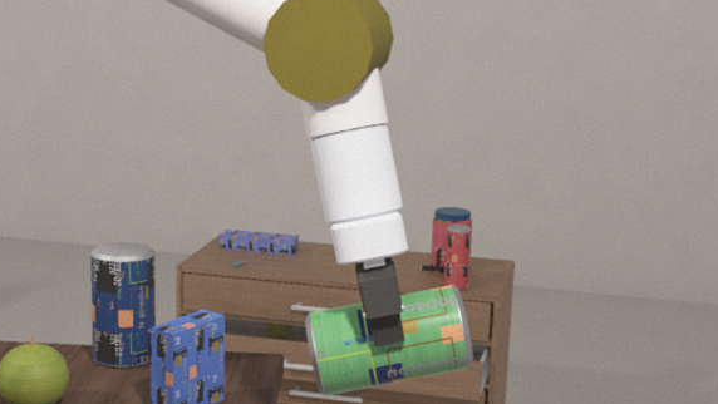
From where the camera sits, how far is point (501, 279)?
9.302 ft

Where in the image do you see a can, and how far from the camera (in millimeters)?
[370, 364], 974 millimeters

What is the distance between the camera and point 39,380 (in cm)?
119.0

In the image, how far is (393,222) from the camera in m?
0.940

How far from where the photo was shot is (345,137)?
97.0cm

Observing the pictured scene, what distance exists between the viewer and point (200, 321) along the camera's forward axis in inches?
47.97

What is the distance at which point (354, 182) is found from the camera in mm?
971

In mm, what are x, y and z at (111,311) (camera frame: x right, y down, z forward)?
(-256, 113, 1319)

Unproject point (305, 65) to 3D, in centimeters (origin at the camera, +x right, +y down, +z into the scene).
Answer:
(-4.0, -10.1, 96.0)

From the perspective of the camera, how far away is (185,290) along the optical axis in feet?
9.323

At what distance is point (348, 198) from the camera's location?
3.191 ft

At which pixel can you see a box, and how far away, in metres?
(187, 364), 1.207 metres
